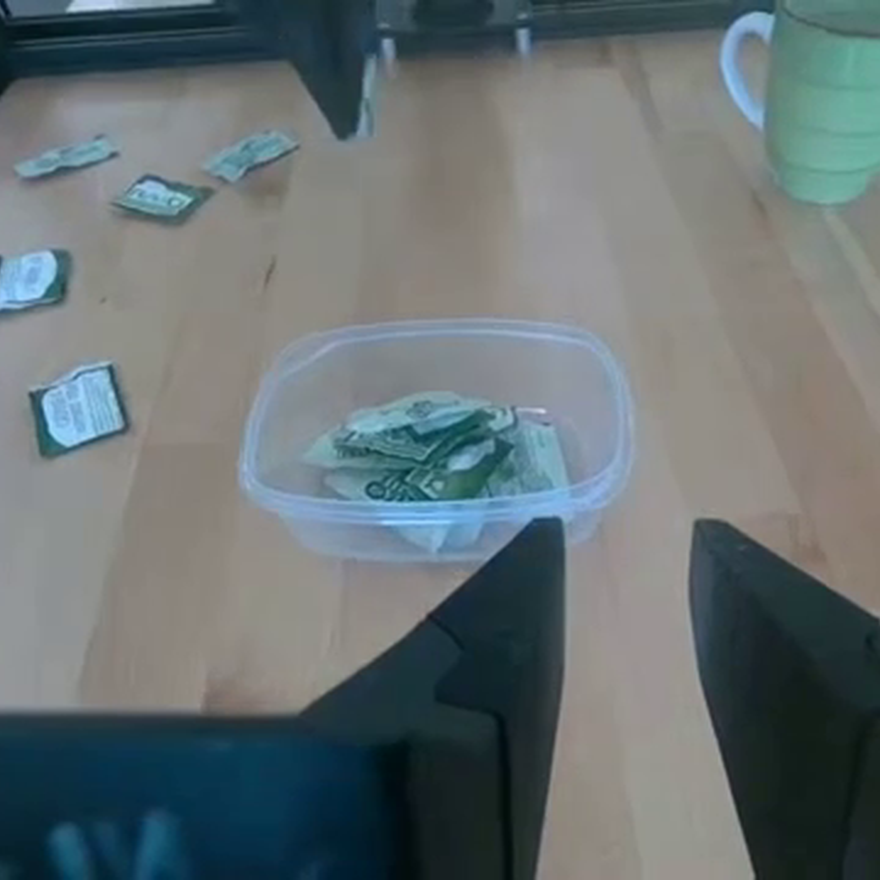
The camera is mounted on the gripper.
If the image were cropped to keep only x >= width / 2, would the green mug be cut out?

no

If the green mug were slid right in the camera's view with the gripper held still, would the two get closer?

no

